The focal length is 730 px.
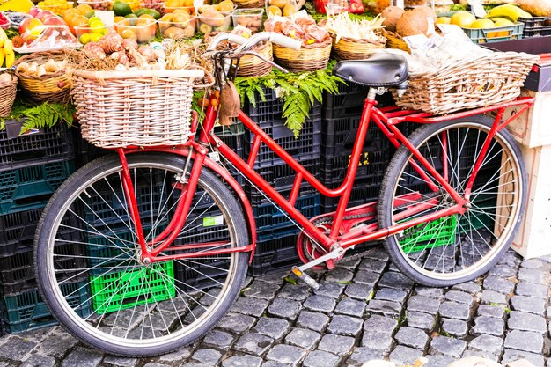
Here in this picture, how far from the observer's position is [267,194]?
13.3 feet

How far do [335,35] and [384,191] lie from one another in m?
1.04

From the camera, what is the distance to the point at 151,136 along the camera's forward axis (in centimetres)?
332

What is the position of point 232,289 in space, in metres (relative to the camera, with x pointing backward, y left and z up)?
(-3.82, 0.22, -0.55)

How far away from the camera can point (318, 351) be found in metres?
3.84

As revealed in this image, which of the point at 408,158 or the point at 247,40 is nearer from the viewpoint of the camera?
the point at 247,40

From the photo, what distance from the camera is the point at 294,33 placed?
14.0 feet

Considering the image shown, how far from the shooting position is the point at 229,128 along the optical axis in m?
4.15

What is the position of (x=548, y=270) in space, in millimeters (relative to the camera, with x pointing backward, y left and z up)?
(-4605, -1717, -547)

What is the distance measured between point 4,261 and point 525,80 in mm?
3105

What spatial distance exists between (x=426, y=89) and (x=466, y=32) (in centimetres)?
109

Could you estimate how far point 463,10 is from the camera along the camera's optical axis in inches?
210

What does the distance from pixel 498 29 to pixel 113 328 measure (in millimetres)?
3065

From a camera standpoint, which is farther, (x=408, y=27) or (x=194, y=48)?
(x=408, y=27)

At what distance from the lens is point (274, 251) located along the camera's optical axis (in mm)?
4559

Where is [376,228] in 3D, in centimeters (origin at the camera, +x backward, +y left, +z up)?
(-420, -58, -26)

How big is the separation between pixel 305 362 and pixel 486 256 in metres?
1.45

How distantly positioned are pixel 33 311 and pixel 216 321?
3.38ft

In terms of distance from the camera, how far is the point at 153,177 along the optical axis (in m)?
4.06

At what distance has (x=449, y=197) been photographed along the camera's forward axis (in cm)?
441
